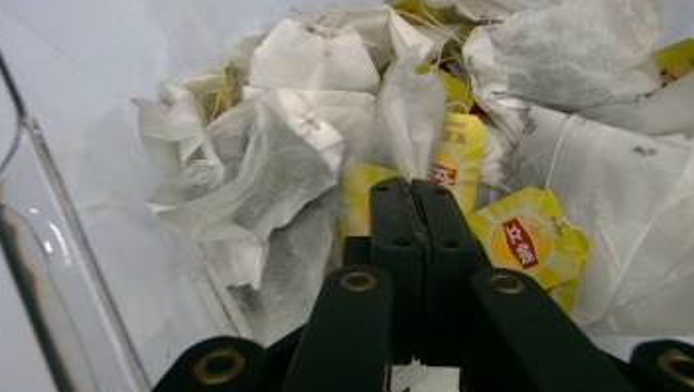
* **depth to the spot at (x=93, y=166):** 0.186 m
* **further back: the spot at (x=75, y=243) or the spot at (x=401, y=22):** The spot at (x=75, y=243)
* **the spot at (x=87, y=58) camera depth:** 0.197 m
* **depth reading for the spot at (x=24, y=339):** 0.169 m
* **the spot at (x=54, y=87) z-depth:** 0.193 m
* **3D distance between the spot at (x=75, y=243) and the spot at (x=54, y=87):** 0.070 m
